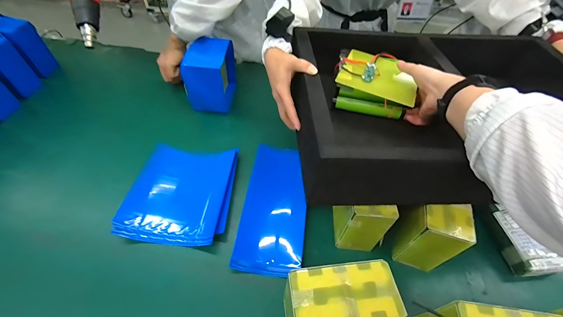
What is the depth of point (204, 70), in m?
0.689
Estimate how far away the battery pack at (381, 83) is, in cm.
51.9
